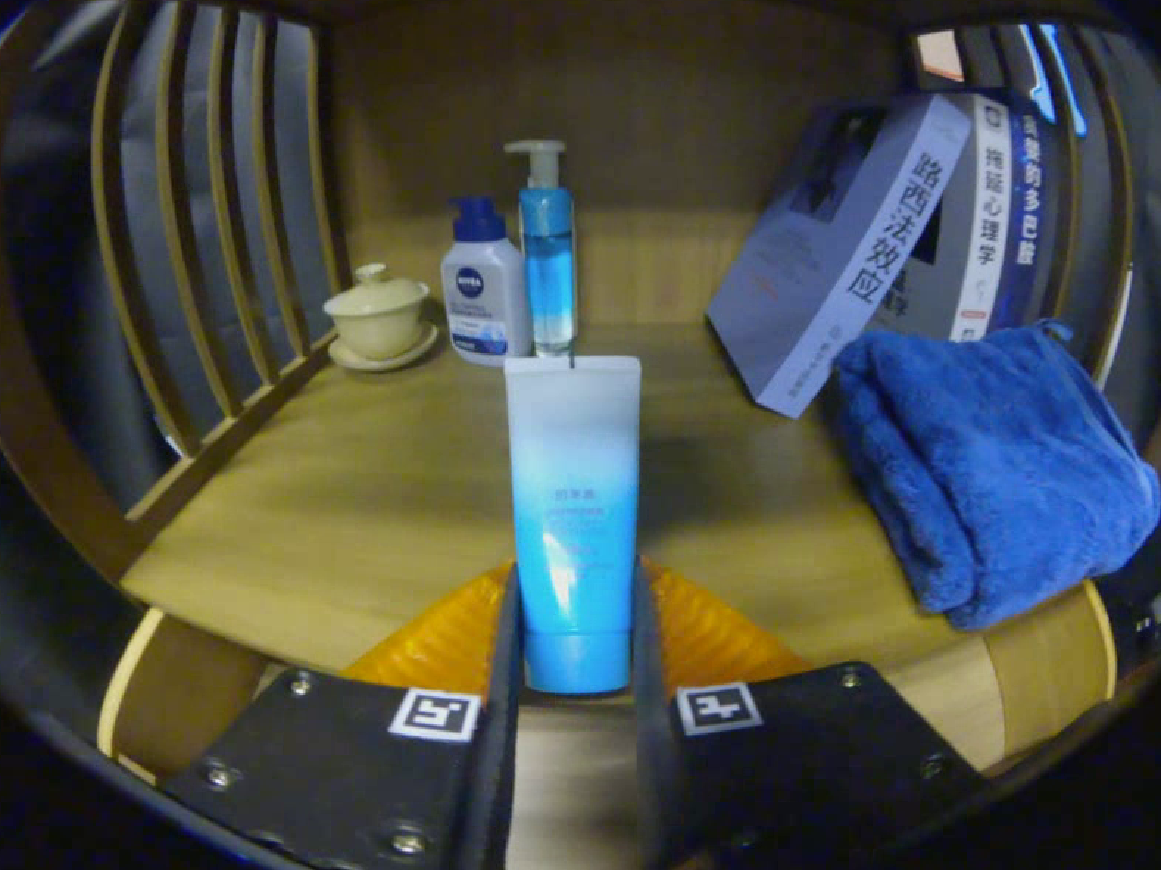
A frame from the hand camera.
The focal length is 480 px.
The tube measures 0.032 m across.
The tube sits 0.120 m from the camera.
